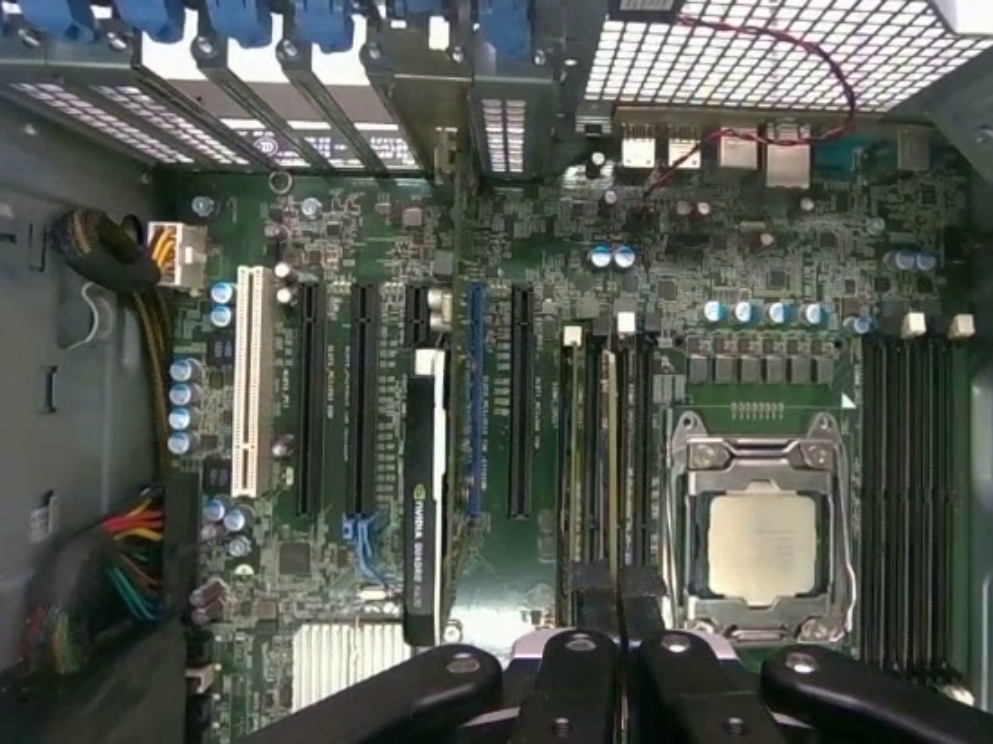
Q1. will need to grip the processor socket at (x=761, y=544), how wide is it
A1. 7.3 centimeters

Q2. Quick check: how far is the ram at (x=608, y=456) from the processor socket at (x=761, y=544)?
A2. 7.0 centimeters

